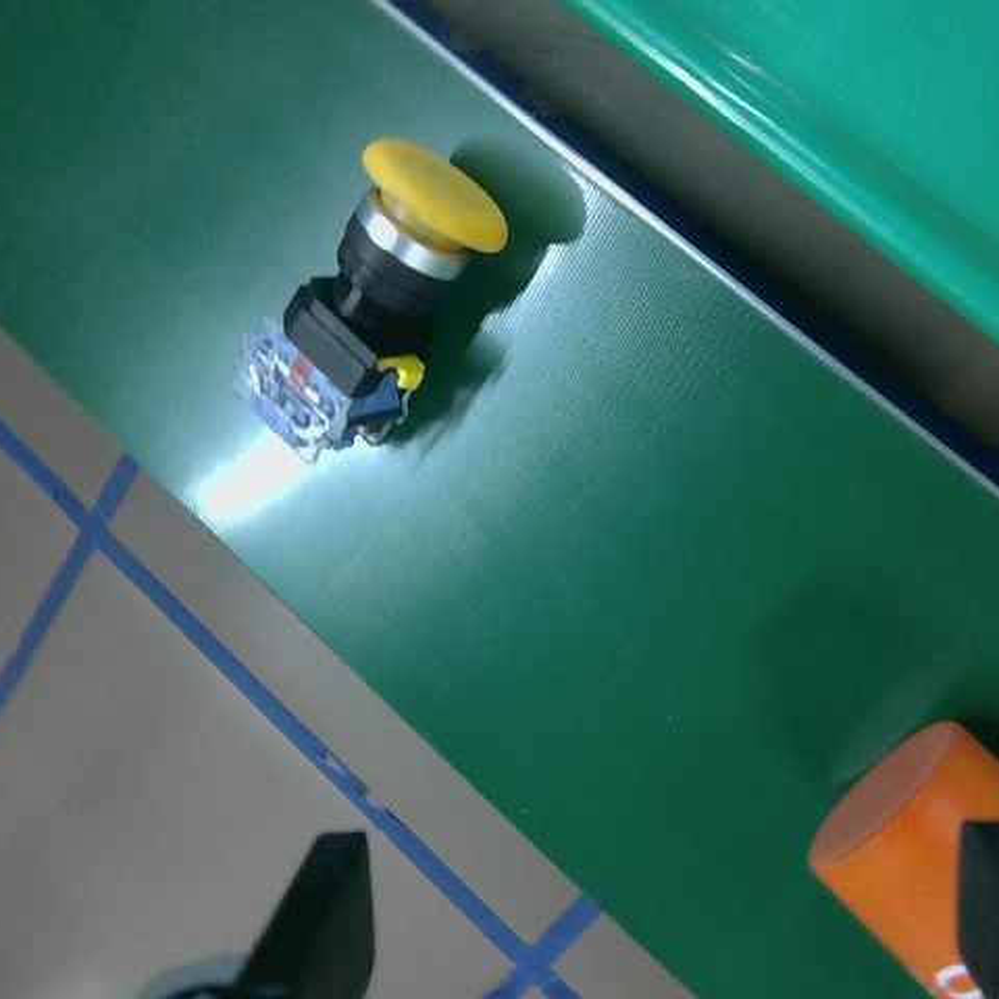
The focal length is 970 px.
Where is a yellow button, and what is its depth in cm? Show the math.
Pixel: (413, 177)
Edges: (367, 146), (506, 241)
Span in pixels = √((506 - 367)² + (241 - 146)²) = 168 px
True span ≈ 3.9 cm
Distance from the camera = focal length · true span / span in pixels = 970 · 3.9 / 168 = 22.5 cm
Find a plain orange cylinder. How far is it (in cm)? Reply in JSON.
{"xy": [885, 848], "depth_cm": 20.9}
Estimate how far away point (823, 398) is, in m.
0.228
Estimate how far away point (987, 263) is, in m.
0.255
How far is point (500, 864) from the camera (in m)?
0.355
